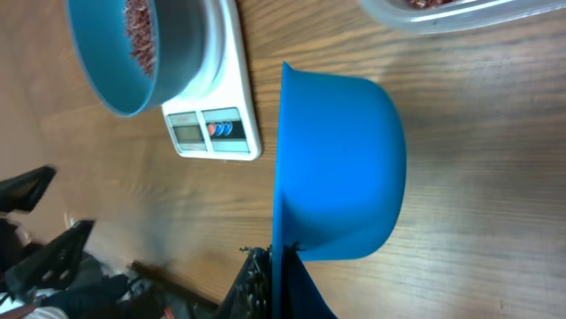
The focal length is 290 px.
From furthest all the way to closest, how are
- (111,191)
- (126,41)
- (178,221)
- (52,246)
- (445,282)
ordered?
(111,191) > (178,221) > (126,41) > (52,246) > (445,282)

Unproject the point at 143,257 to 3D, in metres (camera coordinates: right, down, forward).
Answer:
(-0.304, 0.220, 0.632)

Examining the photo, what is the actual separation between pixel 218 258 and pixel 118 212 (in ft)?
1.118

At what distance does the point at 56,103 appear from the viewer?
715 millimetres

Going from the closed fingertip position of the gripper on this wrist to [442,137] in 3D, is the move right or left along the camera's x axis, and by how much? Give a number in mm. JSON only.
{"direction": "right", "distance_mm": 120}

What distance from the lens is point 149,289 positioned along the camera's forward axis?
21.93 inches

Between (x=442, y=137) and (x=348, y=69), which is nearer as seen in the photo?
(x=442, y=137)

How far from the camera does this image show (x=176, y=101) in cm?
36.1

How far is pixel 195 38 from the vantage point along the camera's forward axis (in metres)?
0.260

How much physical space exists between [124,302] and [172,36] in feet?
1.606

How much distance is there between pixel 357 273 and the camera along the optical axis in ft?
0.955

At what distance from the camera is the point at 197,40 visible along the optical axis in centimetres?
26.3

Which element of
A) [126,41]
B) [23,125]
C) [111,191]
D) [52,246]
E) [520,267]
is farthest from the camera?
[23,125]

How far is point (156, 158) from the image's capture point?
47.7 centimetres

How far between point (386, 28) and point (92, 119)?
61.2 cm

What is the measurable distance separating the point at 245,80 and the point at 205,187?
18.4 cm

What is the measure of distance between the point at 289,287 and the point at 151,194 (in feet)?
1.700

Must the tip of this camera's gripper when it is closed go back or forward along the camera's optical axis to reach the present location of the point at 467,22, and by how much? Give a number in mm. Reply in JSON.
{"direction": "forward", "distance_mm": 37}

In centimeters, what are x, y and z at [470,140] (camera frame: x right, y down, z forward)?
(13.4, -1.2, 20.1)

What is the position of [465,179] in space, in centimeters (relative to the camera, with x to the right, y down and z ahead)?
(13.6, 1.6, 20.9)

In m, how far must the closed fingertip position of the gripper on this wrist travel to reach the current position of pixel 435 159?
0.175

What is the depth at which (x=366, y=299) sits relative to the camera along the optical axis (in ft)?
0.961

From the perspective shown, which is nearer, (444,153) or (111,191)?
(444,153)

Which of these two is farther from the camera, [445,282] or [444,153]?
[445,282]

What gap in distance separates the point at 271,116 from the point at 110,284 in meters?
0.475

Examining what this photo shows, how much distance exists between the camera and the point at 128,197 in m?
0.591

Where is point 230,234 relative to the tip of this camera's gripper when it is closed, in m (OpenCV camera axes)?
(-0.071, 0.073, 0.314)
